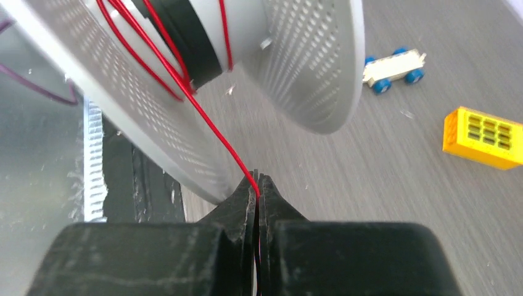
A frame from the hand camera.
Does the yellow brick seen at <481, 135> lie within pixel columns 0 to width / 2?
no
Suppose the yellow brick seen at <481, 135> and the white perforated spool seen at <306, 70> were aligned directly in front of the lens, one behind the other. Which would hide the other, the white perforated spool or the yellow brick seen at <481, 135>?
the white perforated spool
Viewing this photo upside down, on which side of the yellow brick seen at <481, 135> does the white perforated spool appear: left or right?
right
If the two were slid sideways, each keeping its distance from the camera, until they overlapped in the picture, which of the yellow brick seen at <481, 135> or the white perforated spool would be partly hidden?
the yellow brick
